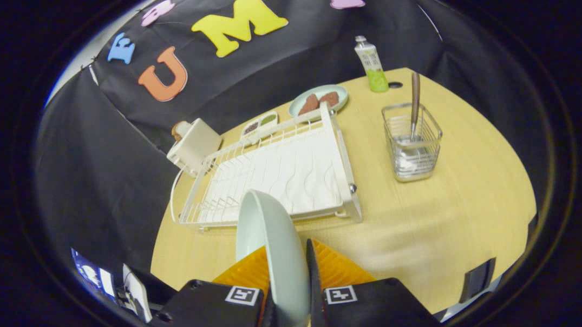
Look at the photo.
<question>Tell me: the cream box @ 193,145 or the dish rack @ 279,176, which is nearer the camera? Reply in plain English.</question>
<answer>The dish rack sits closer.</answer>
<question>How far does the camera sit from the wooden table @ 431,233? No need to be exact. Reply in plain English.</question>
<answer>Around 16 centimetres.</answer>
<question>What's the front-to-back distance from the pale green plate @ 271,243 to the green tube @ 372,65, relative to the camera? No need to be exact. Reply in plain English.</question>
<answer>Depth difference is 27 centimetres.</answer>
